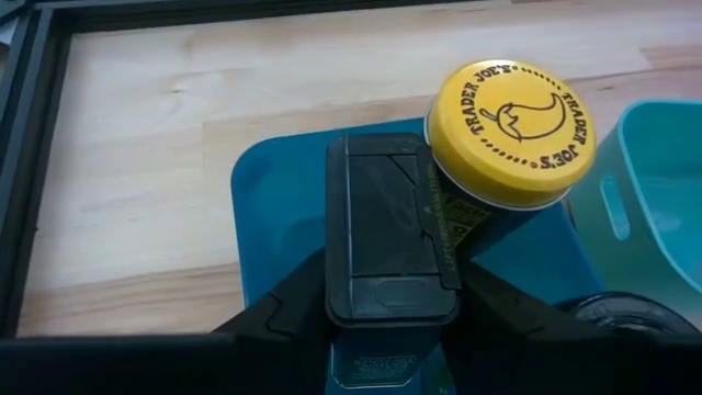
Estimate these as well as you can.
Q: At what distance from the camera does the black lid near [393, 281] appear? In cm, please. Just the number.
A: 7.8
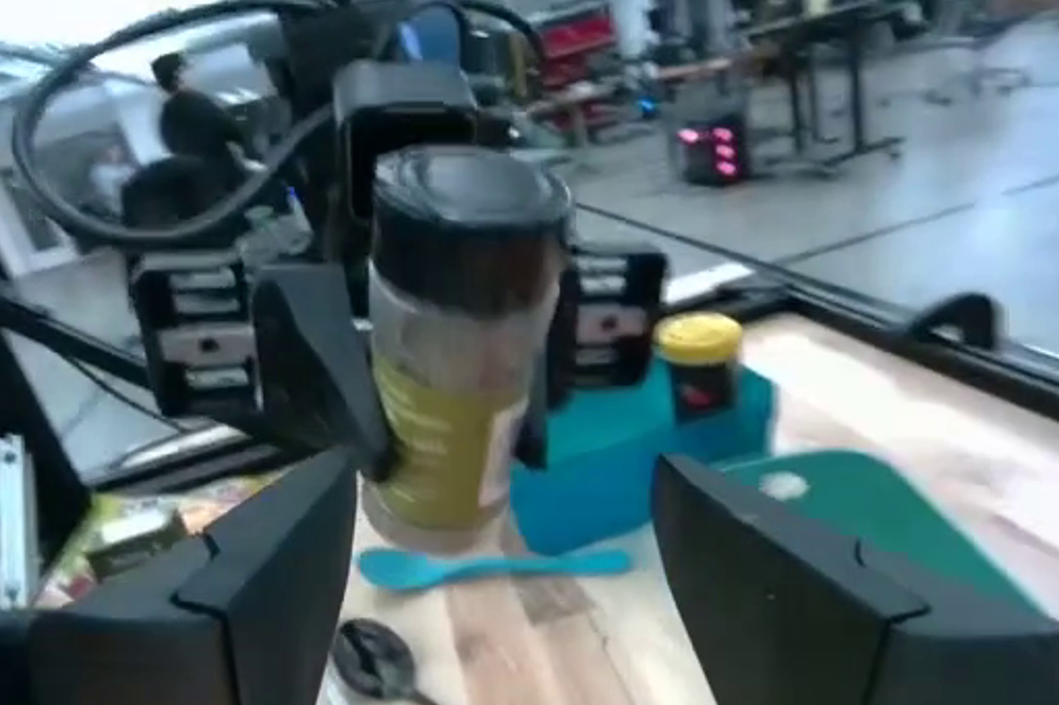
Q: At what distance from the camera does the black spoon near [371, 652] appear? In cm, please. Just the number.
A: 36.7
